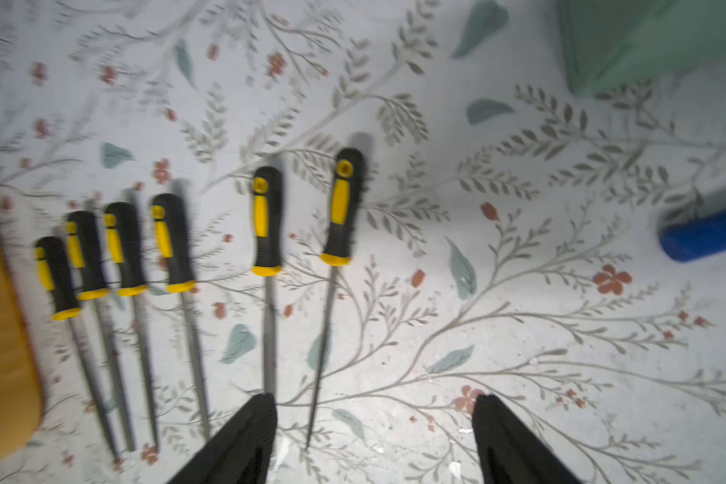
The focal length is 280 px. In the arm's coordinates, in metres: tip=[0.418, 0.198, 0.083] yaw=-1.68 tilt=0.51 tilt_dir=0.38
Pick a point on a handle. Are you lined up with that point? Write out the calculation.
Handle: pixel (348, 174)
Where the gripper would land: (411, 338)
Error right in the picture ≈ -0.033 m
Error up in the picture ≈ 0.087 m
Picture right, in the arm's axes = (cos(yaw), sin(yaw)) = (cos(-1.68), sin(-1.68)) = (-0.109, -0.994)
Picture up, in the arm's axes = (-sin(yaw), cos(yaw)) = (0.994, -0.109)
Move = error right × picture right + error up × picture up = -0.033 × (-0.109, -0.994) + 0.087 × (0.994, -0.109) = (0.090, 0.023) m
Goal = tip + move = (0.418, 0.198) + (0.090, 0.023) = (0.508, 0.221) m
Distance to move = √(0.090² + 0.023²) = 0.093 m
Lined up (within 0.02 m)? 0.093 ≥ 0.02, so no
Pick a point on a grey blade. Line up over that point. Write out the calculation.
Grey blade: pixel (194, 348)
Where the gripper would land: (411, 338)
Error right in the picture ≈ -0.155 m
Error up in the picture ≈ -0.019 m
Picture right, in the arm's axes = (cos(yaw), sin(yaw)) = (cos(-1.68), sin(-1.68)) = (-0.109, -0.994)
Picture up, in the arm's axes = (-sin(yaw), cos(yaw)) = (0.994, -0.109)
Move = error right × picture right + error up × picture up = -0.155 × (-0.109, -0.994) + (-0.019) × (0.994, -0.109) = (-0.002, 0.156) m
Goal = tip + move = (0.418, 0.198) + (-0.002, 0.156) = (0.416, 0.354) m
Distance to move = √((-0.002)² + 0.156²) = 0.156 m
Lined up already (within 0.02 m)? 0.156 ≥ 0.02, so no
